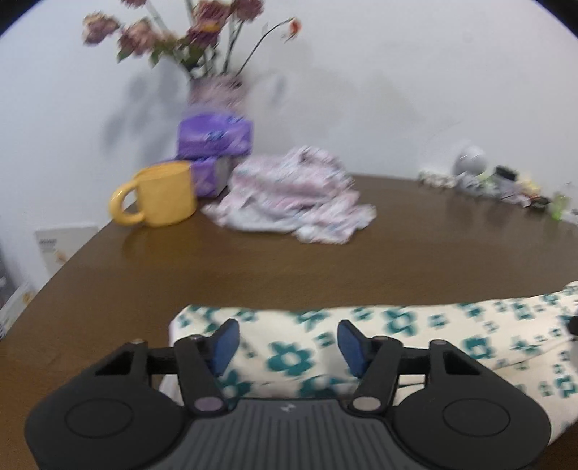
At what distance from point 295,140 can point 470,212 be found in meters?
0.452

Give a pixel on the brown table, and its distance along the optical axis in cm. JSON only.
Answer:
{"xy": [253, 260], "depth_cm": 29.3}

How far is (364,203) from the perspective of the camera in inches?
18.06

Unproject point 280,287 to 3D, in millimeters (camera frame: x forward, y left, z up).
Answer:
(253, 7, -24)

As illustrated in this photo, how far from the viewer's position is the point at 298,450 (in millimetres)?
45

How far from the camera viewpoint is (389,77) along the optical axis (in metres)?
0.529

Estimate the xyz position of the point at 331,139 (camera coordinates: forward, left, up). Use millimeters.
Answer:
(627, -109, 310)

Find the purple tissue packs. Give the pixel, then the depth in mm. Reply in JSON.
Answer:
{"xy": [215, 136], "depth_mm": 412}

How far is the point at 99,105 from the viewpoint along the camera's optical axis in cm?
54.3

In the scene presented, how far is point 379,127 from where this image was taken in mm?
603

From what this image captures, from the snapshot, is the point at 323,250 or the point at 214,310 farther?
the point at 323,250

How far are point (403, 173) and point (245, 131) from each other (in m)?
0.455

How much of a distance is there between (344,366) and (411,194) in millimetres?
487

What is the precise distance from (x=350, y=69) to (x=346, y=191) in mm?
373

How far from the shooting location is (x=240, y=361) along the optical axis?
15.7cm

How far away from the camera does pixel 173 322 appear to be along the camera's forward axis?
19.3 cm

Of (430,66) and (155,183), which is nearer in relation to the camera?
(155,183)

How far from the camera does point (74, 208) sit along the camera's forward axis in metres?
0.712

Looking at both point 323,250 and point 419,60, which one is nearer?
point 323,250
